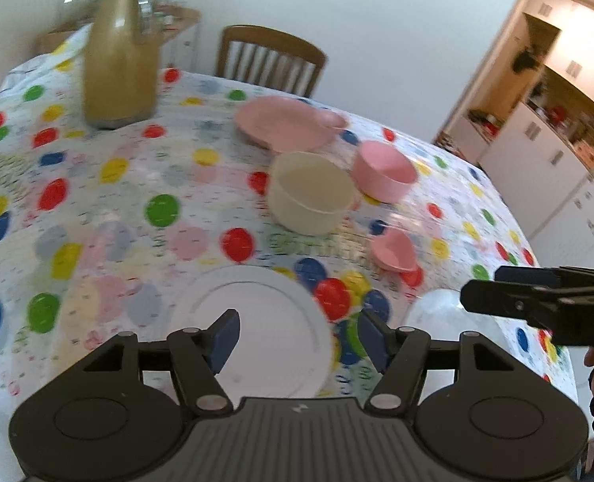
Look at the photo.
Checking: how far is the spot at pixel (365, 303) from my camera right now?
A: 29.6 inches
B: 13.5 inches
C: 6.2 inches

B

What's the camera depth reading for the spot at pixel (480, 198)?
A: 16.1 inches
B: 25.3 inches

B

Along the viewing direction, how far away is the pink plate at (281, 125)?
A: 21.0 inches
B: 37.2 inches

A

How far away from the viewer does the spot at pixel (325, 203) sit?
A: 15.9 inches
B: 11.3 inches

A

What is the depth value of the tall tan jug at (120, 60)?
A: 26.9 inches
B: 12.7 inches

B

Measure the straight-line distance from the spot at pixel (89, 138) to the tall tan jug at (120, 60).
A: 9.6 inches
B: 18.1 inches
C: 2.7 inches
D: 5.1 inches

D

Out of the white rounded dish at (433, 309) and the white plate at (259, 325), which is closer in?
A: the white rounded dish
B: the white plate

B

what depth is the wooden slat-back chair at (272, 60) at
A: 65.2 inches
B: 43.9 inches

B

